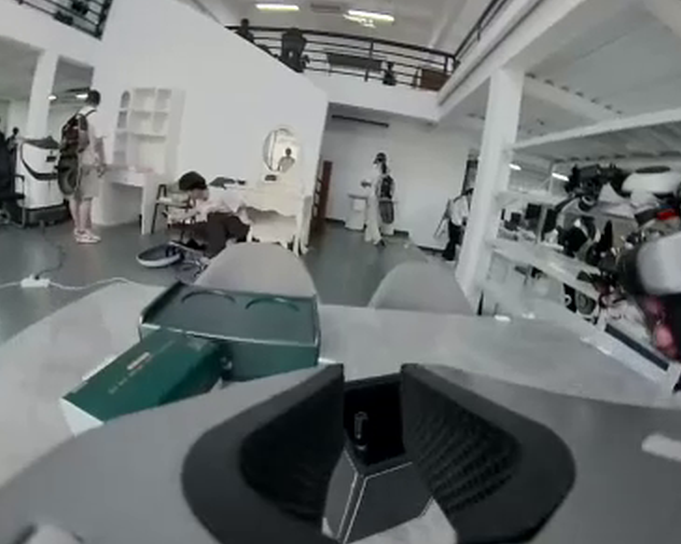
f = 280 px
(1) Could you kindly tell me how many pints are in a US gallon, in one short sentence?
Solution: There are eight US pints in a US gallon.
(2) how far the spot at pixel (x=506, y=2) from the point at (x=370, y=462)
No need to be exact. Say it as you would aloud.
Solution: four hundred twenty-three centimetres
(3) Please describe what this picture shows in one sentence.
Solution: A wide-angle view from a gripper with dark jaws shows a pale table holding a box and its lid, with several people, white furniture and cluttered shelves in a large room behind it.
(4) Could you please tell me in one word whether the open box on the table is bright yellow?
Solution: Green
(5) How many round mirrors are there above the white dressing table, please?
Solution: Just one
